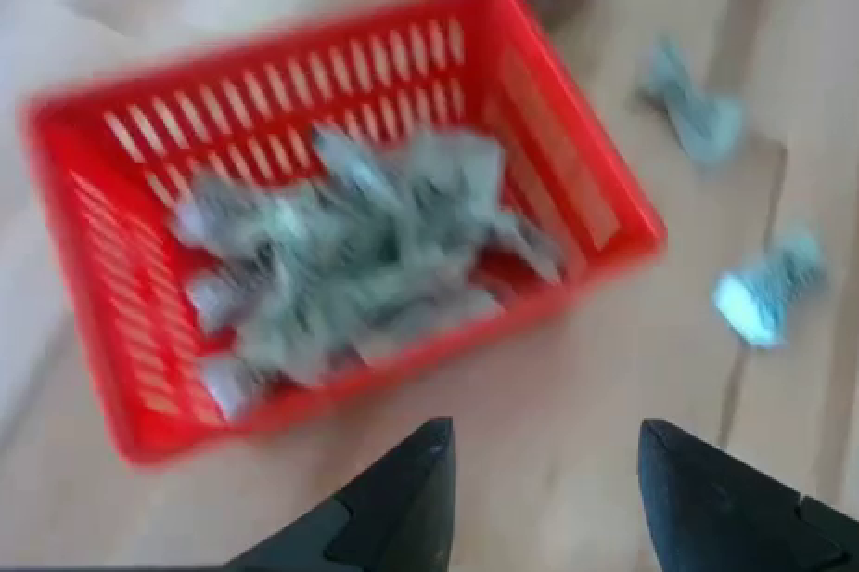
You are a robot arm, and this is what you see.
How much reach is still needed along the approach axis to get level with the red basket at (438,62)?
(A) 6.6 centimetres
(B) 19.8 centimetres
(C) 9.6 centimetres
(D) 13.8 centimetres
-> (D) 13.8 centimetres
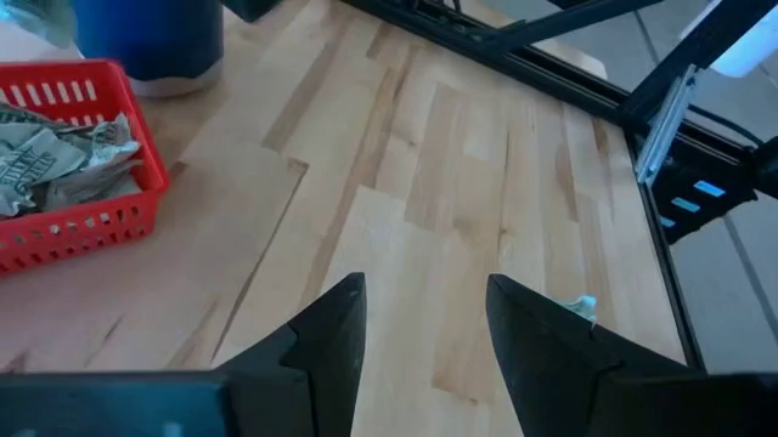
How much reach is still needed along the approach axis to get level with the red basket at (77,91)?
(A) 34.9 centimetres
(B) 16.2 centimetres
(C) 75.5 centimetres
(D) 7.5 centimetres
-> (B) 16.2 centimetres
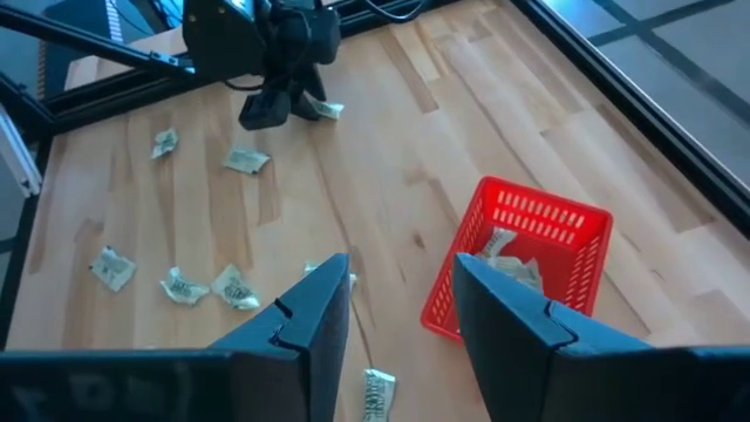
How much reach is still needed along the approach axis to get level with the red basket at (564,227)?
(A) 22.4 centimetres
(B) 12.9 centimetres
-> (A) 22.4 centimetres
